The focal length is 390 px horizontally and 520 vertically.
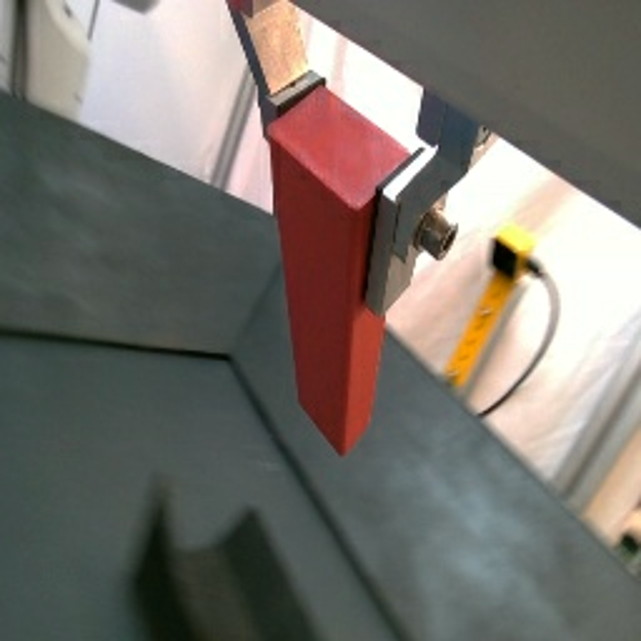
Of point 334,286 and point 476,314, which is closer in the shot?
point 334,286

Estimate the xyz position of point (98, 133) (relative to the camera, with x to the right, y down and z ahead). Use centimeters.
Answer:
(-27.8, -18.5, 50.5)

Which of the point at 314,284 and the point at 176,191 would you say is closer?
the point at 314,284

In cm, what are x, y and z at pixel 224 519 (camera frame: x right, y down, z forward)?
(-8.7, 14.4, 38.2)

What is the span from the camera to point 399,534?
427 mm

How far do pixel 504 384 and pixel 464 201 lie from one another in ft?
0.709

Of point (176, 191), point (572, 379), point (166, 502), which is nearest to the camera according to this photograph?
point (166, 502)

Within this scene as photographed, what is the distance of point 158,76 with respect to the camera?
951 mm

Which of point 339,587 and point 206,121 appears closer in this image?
point 339,587

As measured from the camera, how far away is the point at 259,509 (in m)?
0.417

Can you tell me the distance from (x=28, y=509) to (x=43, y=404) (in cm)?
10.1

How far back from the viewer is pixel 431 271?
62.9cm

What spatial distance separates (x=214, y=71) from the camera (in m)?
1.007

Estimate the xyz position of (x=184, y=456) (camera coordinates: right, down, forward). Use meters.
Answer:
(-0.137, 0.107, 0.417)

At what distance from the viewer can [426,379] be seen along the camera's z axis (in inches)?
20.72

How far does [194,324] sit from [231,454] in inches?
7.05

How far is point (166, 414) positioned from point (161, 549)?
0.199 meters

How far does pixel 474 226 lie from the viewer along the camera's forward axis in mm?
593

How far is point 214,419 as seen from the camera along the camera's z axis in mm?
491

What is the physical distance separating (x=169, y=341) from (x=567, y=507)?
19.78 inches

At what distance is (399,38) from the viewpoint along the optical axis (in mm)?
79

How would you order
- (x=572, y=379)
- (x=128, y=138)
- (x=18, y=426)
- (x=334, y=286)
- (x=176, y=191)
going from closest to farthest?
(x=334, y=286) < (x=18, y=426) < (x=572, y=379) < (x=176, y=191) < (x=128, y=138)

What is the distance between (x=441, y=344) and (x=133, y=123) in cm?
82.9
